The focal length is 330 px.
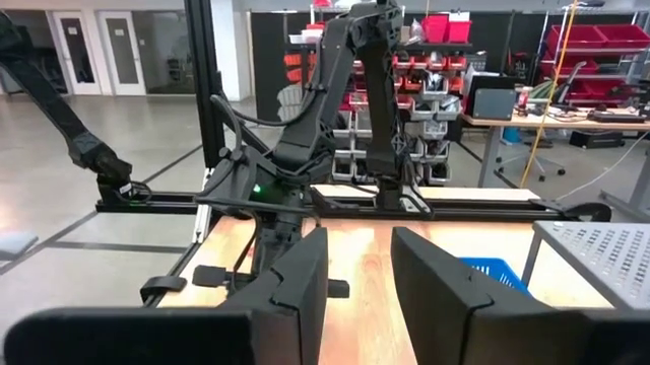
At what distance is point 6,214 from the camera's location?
8.059 ft

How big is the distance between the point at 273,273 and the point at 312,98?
382 mm

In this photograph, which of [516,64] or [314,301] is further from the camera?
[516,64]

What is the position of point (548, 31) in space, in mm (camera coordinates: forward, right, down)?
(3987, 2734, -1872)

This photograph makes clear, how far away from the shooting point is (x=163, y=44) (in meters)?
5.017

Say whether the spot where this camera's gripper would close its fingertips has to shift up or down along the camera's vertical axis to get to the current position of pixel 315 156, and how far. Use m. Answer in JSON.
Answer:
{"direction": "up", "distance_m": 0.053}

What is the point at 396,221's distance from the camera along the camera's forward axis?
0.688 metres

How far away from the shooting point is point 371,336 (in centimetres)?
41.2

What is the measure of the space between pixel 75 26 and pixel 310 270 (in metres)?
6.494

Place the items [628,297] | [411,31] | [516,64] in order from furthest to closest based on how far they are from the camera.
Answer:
[516,64] → [411,31] → [628,297]

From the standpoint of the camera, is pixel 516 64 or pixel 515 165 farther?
pixel 516 64

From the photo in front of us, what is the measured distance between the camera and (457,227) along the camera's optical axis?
2.192 ft

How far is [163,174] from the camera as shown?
10.100ft

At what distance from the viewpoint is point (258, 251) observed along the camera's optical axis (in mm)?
383

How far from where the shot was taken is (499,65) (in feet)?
13.733

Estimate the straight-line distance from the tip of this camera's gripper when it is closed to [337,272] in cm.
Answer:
44.3

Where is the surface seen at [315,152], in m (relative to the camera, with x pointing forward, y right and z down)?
(0.416, -0.014, -0.040)

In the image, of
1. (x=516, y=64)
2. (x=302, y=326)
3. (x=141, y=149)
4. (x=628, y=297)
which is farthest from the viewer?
(x=516, y=64)

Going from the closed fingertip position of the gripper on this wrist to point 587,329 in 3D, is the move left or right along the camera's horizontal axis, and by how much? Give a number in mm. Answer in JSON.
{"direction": "right", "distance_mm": 17}

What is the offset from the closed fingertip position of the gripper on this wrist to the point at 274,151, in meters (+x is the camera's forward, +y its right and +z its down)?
(0.320, -0.078, -0.061)

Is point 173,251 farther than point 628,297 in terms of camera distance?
Yes

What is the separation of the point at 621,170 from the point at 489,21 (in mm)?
2271

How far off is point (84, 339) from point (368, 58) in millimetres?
538

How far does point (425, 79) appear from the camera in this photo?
210.7 centimetres

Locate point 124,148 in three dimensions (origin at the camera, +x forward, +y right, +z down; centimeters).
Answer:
(363.4, -225.5, -39.6)

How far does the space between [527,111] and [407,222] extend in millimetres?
2108

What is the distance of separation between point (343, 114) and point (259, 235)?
2058mm
